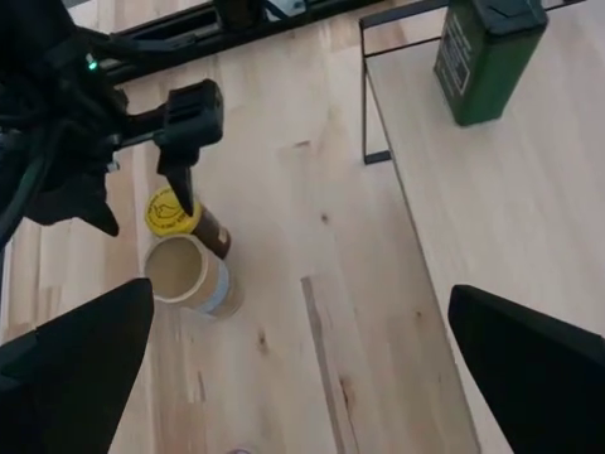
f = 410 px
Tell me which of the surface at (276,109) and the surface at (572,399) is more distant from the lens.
The surface at (276,109).
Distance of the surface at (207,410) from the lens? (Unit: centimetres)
38.9 centimeters.
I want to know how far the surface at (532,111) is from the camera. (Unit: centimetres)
29.1 centimeters.
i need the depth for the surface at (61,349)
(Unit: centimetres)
6.4 centimeters.
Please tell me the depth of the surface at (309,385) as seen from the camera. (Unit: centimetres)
38.6 centimeters.
